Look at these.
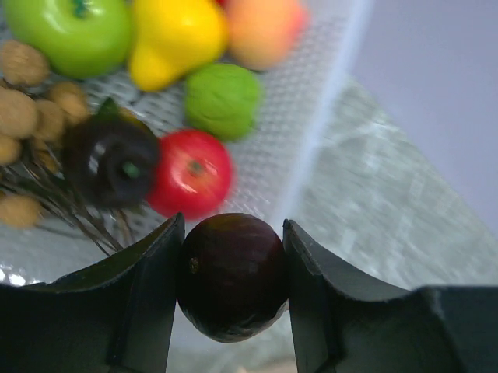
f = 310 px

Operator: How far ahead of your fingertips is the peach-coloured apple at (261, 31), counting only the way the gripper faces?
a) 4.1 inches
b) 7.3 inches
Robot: b) 7.3 inches
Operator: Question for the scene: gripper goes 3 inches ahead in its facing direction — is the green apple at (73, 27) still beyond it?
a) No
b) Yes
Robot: b) Yes
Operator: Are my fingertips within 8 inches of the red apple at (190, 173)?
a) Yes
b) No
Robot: a) Yes
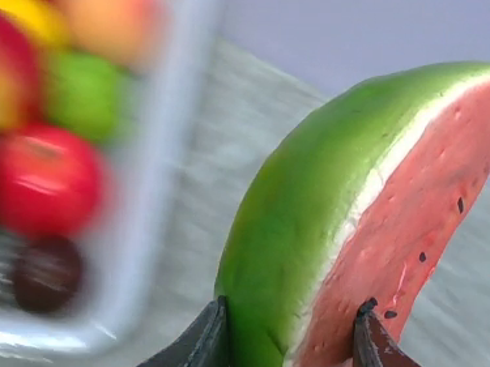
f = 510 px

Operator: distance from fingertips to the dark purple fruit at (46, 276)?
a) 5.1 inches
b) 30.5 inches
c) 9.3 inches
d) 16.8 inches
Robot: c) 9.3 inches
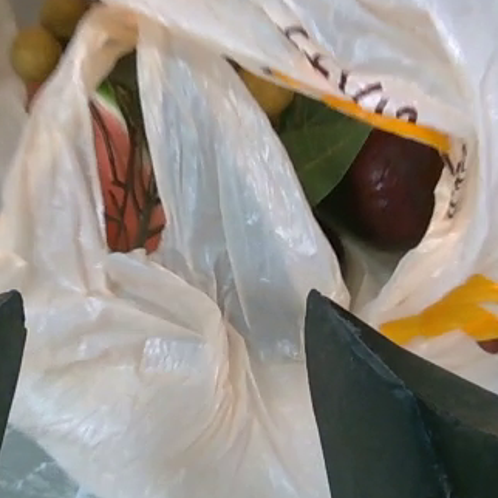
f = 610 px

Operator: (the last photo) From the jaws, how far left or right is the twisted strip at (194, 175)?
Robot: right by 0.3 inches
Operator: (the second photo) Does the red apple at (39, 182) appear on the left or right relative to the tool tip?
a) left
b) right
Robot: a) left
